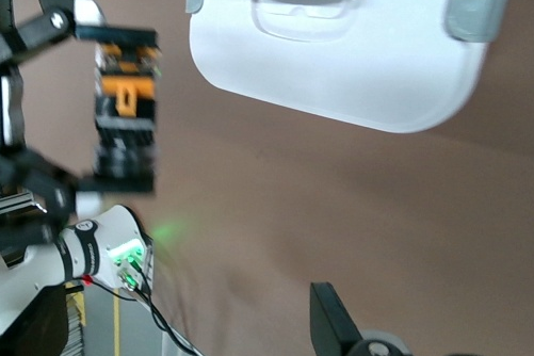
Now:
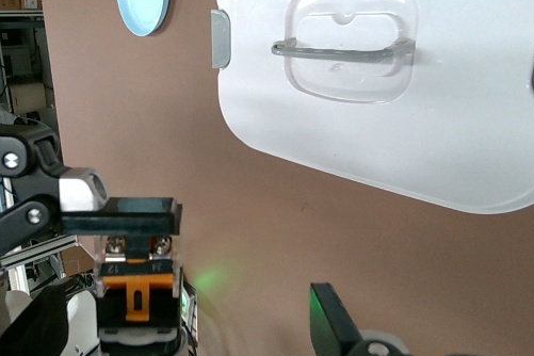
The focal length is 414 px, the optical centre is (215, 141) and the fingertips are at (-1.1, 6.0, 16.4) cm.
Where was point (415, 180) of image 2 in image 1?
[355, 107]
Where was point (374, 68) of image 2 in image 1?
[326, 11]
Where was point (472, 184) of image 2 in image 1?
[400, 107]
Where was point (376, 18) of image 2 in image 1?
out of view
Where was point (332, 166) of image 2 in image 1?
[286, 99]
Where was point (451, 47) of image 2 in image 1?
out of view
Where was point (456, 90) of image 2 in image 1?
[390, 28]
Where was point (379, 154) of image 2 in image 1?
[327, 85]
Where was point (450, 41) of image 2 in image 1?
out of view
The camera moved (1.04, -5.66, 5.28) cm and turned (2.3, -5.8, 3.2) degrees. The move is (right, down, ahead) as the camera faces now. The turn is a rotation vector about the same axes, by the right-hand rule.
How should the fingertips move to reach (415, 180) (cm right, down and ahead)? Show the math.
In image 1: (355, 107)
Lens distortion: small
Corrected for the turn = (355, 107) rotated by (-2.3, 5.8, -3.2) degrees = (401, 113)
Parallax in y = 113 - 180 = -67 px
Pixels from centre = 113 - 141 = -28 px
Depth = (focal length · move down - pixels from centre · move ahead) / parallax = (414 · (-5.66) - (-28) · 5.28) / (-67) = (-2343.24 - (-147.84)) / (-67) = -2195.4 / (-67) = 32.8 cm
Right of the camera = (x - centre x) · depth / focal length = (415 - 215) · 32.8 / 414 = 15.8 cm
Down from the camera = (y - centre y) · depth / focal length = (180 - 141) · 32.8 / 414 = 3.1 cm
Offset = (right, down, depth) - fingertips = (15.8, 3.1, 32.8) - (-1.1, 6.0, 16.4) = (16.9, -2.9, 16.4) cm
Between the fingers? no
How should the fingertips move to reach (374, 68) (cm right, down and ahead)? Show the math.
In image 1: (326, 11)
Lens distortion: small
Corrected for the turn = (326, 11) rotated by (-2.3, 5.8, -3.2) degrees = (363, 18)
Parallax in y = 18 - 68 = -50 px
Pixels from centre = 18 - 141 = -123 px
Depth = (focal length · move down - pixels from centre · move ahead) / parallax = (414 · (-5.66) - (-123) · 5.28) / (-50) = (-2343.24 - (-649.44)) / (-50) = -1693.8 / (-50) = 33.9 cm
Right of the camera = (x - centre x) · depth / focal length = (374 - 215) · 33.9 / 414 = 13.0 cm
Down from the camera = (y - centre y) · depth / focal length = (68 - 141) · 33.9 / 414 = -6.0 cm
Offset = (right, down, depth) - fingertips = (13.0, -6.0, 33.9) - (-1.1, 6.0, 16.4) = (14.1, -12.0, 17.5) cm
Between the fingers? no
